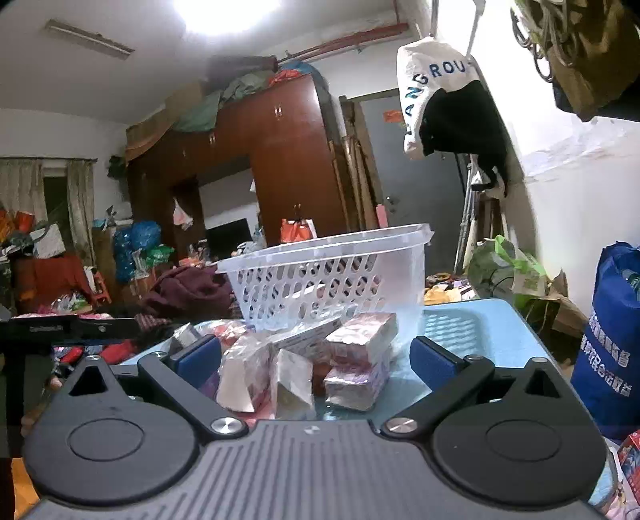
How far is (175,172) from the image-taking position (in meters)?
3.01

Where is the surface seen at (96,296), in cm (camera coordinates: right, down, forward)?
(-260.8, 35.2, 279.9)

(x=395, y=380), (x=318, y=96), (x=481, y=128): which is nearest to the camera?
(x=395, y=380)

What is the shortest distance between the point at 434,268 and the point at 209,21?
334.3 centimetres

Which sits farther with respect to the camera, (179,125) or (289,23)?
(179,125)

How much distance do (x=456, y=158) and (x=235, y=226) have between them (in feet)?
7.82

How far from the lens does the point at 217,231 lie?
3282mm

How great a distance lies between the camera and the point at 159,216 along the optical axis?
3195 mm

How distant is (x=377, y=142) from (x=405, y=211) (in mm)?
708

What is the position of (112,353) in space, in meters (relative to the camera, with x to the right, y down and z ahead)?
(-0.826, 0.350, 0.960)

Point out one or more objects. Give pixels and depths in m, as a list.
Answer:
- wrapped packets [352,360]: 0.238 m
- white basket [328,275]: 0.334 m

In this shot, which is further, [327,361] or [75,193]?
[75,193]

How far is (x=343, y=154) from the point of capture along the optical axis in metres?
2.73

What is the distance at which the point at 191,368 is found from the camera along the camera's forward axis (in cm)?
10.0

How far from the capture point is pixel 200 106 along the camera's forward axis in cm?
272.4

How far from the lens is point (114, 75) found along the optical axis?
231.8cm

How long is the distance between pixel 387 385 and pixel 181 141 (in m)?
3.45

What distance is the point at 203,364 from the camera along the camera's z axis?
109 mm
